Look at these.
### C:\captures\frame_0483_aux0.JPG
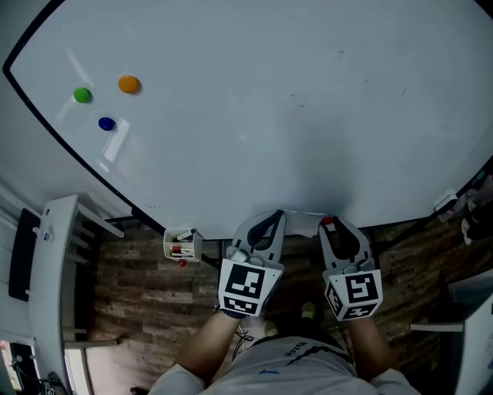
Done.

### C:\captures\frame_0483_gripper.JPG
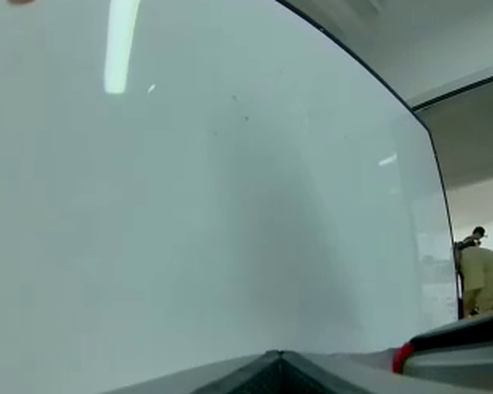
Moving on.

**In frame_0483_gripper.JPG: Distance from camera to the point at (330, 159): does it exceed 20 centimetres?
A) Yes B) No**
A) Yes

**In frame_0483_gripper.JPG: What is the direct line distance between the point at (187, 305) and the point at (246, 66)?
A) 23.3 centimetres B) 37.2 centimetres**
A) 23.3 centimetres

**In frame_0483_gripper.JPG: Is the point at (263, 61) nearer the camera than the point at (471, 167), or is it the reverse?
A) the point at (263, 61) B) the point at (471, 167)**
A) the point at (263, 61)

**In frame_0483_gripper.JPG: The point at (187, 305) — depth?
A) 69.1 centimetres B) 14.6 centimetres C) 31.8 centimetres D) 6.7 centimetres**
B) 14.6 centimetres

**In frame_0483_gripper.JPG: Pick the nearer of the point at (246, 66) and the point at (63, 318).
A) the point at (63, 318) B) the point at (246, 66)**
A) the point at (63, 318)

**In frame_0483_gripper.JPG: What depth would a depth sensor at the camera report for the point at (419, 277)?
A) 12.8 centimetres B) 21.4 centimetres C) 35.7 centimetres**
C) 35.7 centimetres

